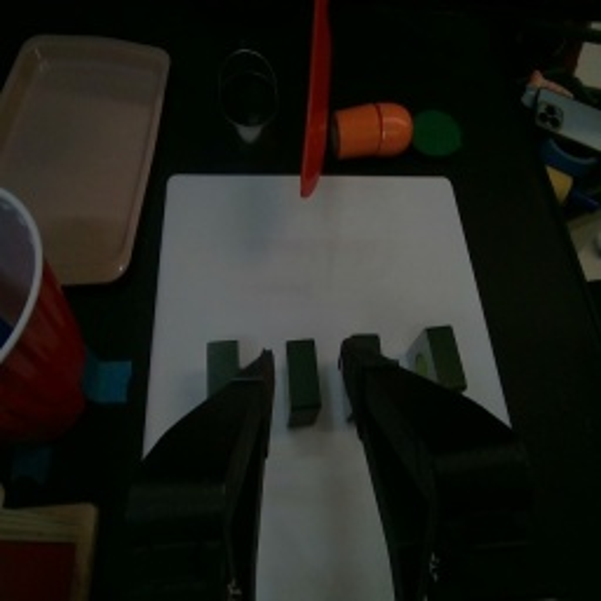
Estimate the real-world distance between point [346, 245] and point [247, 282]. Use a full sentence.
The real-world distance between point [346, 245] and point [247, 282] is approximately 8.5 centimetres.
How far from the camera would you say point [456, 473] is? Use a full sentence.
The depth of point [456, 473] is 7.1 centimetres.
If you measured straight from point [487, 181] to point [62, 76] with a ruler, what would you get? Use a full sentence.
Point [62, 76] lies at a distance from point [487, 181] of about 41.2 centimetres.
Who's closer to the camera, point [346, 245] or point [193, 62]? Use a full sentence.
Of point [346, 245] and point [193, 62], the camera is closer to point [346, 245].
